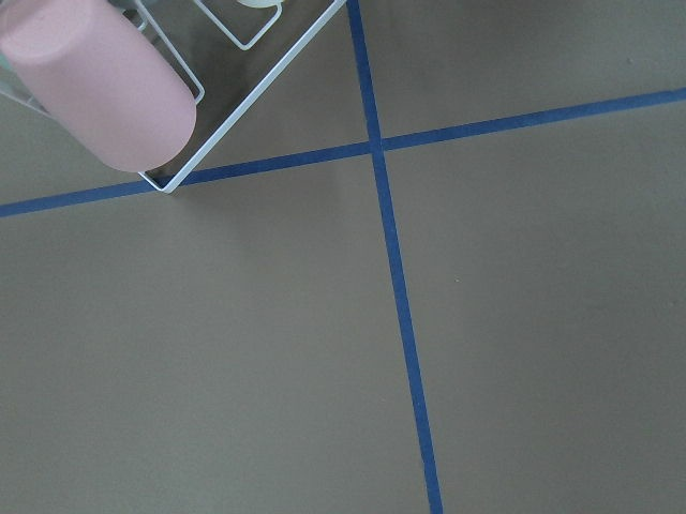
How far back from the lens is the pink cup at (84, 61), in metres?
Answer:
around 0.255 meters
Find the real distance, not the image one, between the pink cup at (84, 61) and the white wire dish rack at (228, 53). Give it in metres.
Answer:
around 0.161 meters
